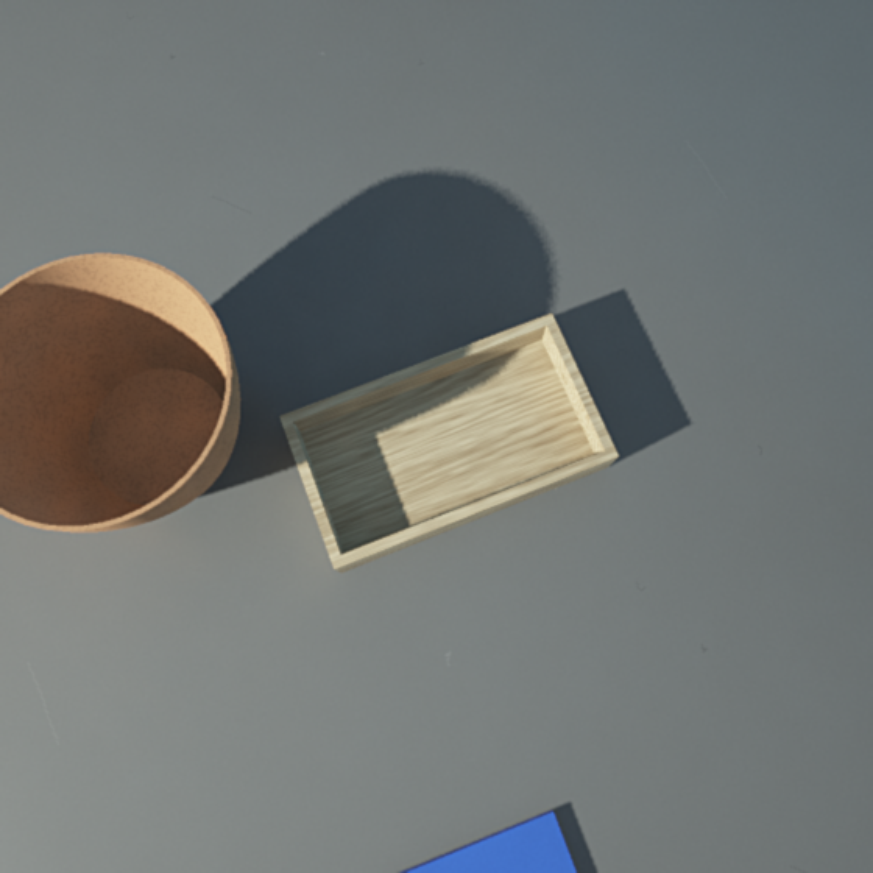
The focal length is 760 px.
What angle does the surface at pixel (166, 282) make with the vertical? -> about 7°
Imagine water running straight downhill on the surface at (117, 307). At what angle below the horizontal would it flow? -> about 75°
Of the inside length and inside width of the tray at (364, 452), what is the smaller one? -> about 0.05 metres
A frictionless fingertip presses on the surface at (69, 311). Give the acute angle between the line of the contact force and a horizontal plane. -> about 13°
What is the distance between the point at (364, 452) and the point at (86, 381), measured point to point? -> about 0.11 metres
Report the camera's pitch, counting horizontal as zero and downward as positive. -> about 76°
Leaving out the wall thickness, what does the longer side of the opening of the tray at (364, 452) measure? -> about 0.10 metres
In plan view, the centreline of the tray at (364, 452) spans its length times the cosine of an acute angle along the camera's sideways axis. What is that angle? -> about 22°
